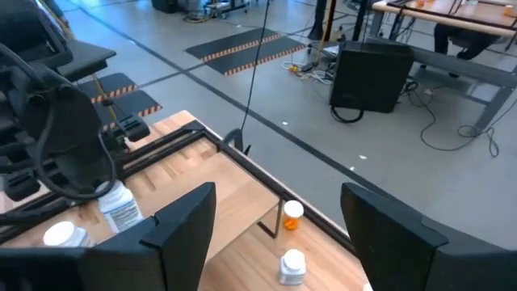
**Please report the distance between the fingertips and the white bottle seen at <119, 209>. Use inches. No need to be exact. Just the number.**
15

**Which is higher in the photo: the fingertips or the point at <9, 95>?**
the point at <9, 95>

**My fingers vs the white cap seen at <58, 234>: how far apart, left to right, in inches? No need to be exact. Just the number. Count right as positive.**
-12

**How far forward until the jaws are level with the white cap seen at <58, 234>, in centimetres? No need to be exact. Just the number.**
21

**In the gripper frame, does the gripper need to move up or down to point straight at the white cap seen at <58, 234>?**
down

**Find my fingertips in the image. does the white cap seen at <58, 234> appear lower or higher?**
lower

